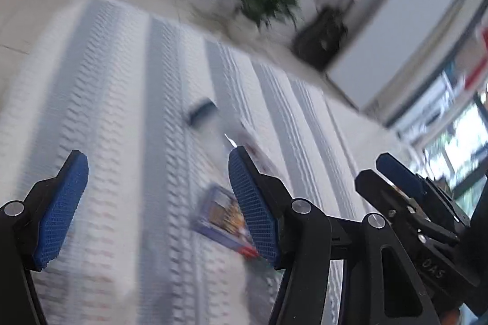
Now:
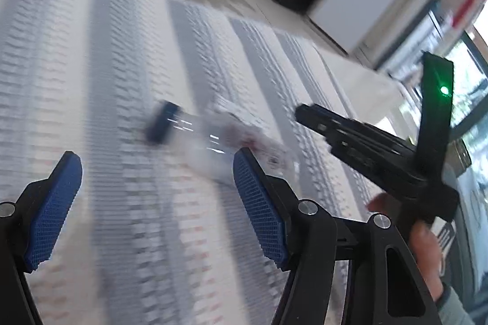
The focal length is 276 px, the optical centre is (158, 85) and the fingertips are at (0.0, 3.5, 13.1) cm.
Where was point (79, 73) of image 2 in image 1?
[138, 89]
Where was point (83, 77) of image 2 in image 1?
[141, 93]
